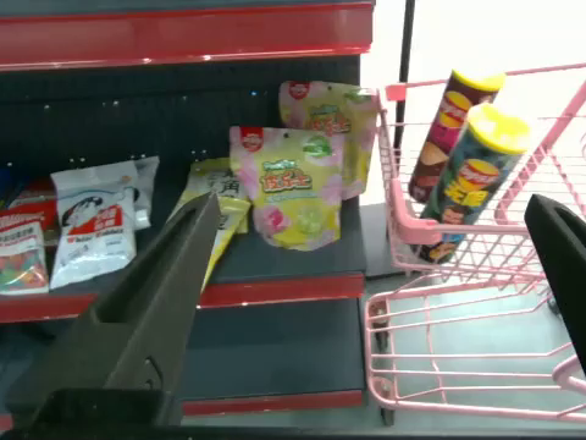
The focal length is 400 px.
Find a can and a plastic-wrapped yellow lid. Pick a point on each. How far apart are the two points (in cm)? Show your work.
Can: pixel (468, 92), depth ≈ 48.5 cm
Plastic-wrapped yellow lid: pixel (501, 130), depth ≈ 40.2 cm
Gap in the image plane ≈ 6.5 cm
Depth gap = 48.5 - 40.2 = 8.3 cm
Straight-line distance = sqrt(gap in the image plane^2 + depth gap^2) = sqrt(6.5^2 + 8.3^2) = 10.5 cm
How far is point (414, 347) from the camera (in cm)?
113.6
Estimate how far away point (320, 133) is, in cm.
58.6
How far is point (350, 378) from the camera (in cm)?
94.7
